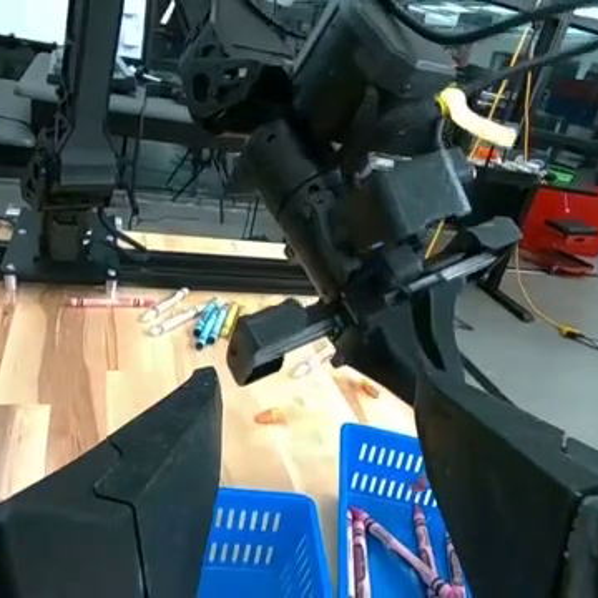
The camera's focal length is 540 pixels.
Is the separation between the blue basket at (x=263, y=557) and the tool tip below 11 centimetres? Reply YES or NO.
NO
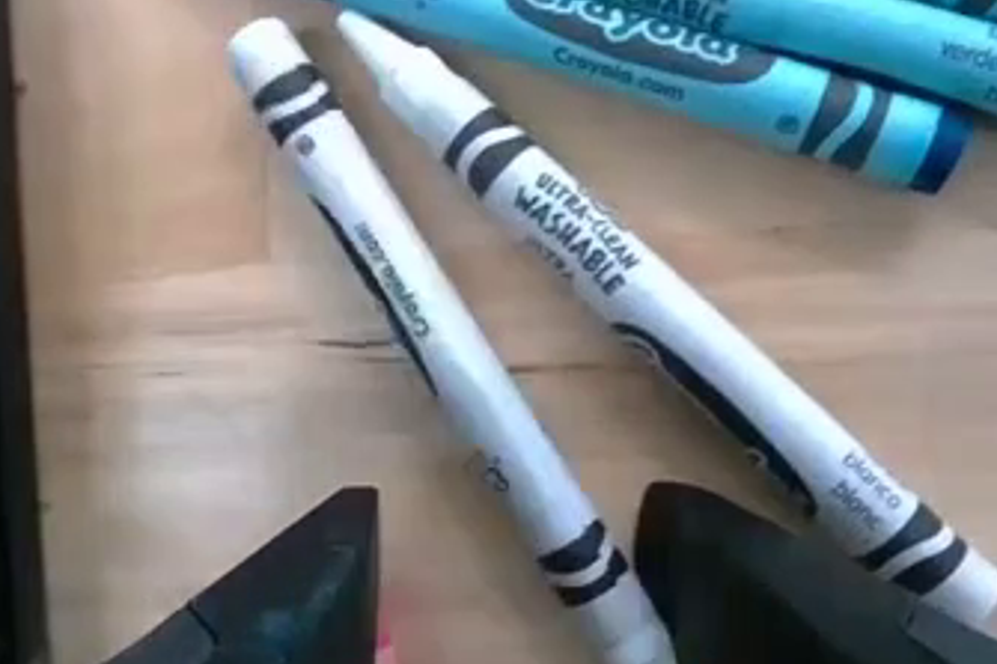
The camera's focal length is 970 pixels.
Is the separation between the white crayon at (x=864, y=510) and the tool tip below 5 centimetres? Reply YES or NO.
YES
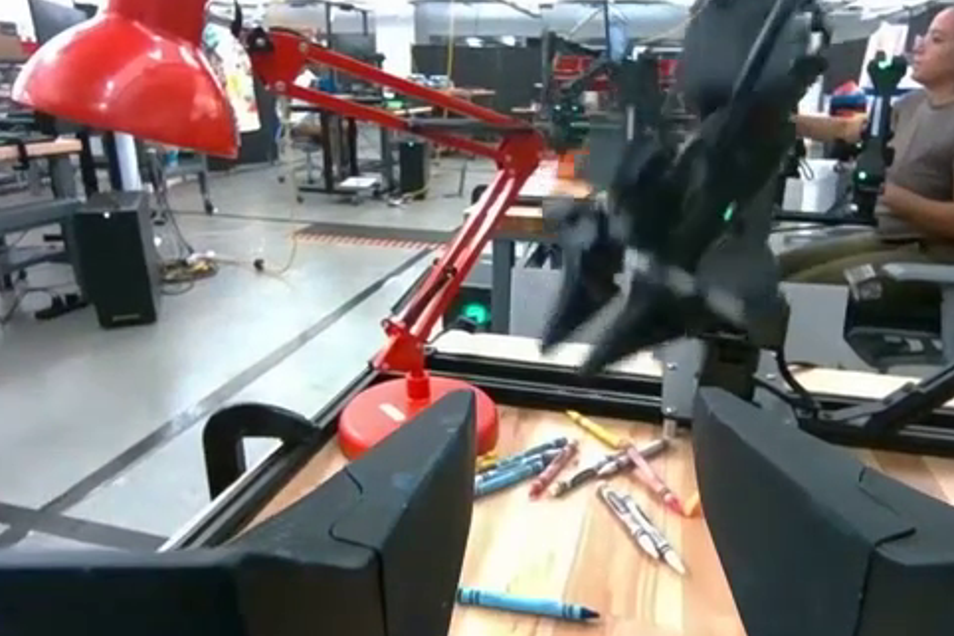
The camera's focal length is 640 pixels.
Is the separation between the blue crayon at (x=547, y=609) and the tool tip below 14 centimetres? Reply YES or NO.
NO
